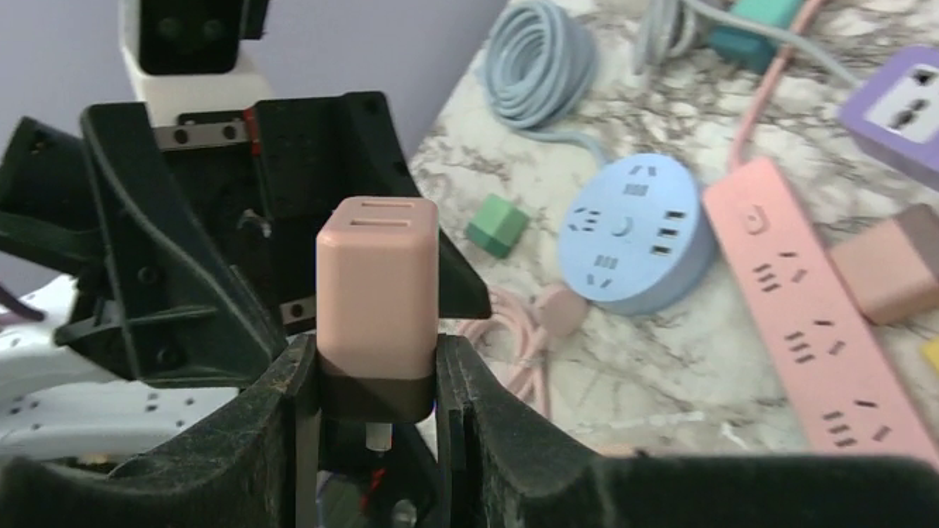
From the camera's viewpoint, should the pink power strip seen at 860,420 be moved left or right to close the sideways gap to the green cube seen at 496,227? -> left
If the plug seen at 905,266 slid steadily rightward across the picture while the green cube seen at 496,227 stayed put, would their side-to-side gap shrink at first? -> no
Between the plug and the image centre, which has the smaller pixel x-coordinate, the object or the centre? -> the centre
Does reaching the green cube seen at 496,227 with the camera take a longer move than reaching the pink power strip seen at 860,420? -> yes
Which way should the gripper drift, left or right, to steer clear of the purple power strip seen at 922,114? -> left
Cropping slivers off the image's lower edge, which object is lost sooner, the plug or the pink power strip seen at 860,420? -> the pink power strip
